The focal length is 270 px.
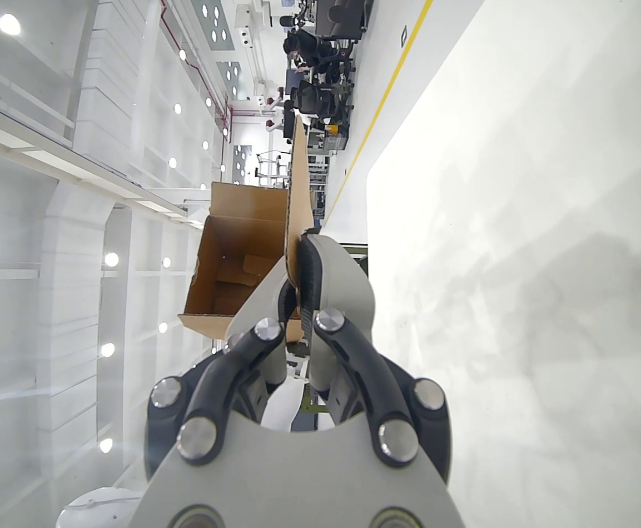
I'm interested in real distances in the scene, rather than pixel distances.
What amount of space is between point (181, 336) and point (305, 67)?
15.168 feet

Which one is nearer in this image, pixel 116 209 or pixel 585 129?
pixel 585 129

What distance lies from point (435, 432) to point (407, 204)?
0.414 m

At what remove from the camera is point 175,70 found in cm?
427.0

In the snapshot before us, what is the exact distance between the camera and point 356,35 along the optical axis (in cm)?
226.1

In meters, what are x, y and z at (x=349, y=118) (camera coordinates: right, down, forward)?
(0.329, -1.625, 2.844)

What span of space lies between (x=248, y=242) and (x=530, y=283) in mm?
228

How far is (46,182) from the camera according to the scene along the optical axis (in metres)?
2.796

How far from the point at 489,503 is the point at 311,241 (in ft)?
1.032

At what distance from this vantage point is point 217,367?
0.073 m

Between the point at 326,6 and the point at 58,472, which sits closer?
the point at 326,6

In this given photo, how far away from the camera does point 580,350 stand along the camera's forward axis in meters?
0.162

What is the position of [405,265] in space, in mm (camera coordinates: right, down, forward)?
(141, 0, 444)

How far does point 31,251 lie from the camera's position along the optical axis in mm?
2692

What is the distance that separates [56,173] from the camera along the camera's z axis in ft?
8.987

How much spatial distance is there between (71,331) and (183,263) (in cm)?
203.7

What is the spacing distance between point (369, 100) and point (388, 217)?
2166mm

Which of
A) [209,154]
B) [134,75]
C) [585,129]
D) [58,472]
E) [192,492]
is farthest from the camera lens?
[209,154]

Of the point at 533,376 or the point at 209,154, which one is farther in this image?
the point at 209,154

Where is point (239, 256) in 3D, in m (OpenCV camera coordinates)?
(-0.072, -0.008, 0.235)

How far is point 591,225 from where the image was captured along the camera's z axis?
0.153m

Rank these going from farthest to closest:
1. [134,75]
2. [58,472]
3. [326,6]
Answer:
[134,75], [58,472], [326,6]

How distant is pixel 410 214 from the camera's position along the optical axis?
42.2cm
